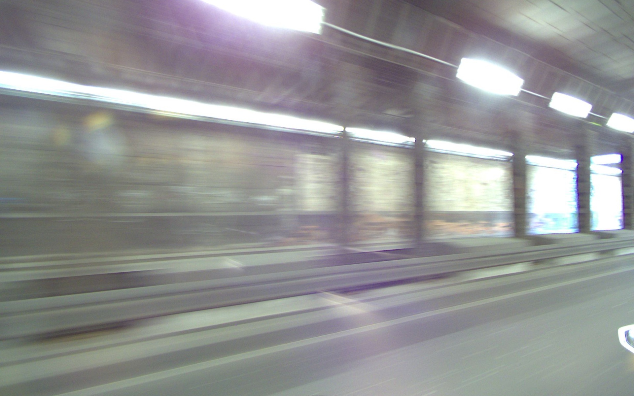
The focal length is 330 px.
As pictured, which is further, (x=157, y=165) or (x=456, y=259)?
(x=157, y=165)

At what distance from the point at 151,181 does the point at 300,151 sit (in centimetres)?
499

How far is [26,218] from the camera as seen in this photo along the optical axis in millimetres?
7801

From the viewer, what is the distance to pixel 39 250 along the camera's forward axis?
25.9 ft

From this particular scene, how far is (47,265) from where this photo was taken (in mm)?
7647

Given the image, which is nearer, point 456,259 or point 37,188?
point 456,259

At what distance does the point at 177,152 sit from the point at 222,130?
4.92ft

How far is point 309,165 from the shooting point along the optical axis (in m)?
11.9

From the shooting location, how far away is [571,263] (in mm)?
7789

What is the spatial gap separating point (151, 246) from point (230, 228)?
226 cm

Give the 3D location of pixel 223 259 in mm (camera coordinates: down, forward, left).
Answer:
(1607, 9242, 2741)

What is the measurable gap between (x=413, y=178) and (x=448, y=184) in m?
11.0

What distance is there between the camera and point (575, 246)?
8.37m

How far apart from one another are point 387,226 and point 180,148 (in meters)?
8.46

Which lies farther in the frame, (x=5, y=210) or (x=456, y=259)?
(x=5, y=210)

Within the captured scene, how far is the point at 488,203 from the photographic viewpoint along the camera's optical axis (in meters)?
17.6

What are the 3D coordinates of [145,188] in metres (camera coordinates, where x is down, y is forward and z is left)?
(-0.31, 9.18, 4.91)

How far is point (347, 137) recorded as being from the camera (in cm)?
509

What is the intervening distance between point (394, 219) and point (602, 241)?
22.0ft

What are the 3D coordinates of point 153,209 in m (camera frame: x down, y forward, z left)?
(0.25, 9.26, 4.74)

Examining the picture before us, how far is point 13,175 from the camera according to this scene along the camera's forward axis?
7.75 meters

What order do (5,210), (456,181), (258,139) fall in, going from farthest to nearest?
(456,181), (258,139), (5,210)

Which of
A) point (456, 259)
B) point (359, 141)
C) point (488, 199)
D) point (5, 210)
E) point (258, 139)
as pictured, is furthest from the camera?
point (488, 199)
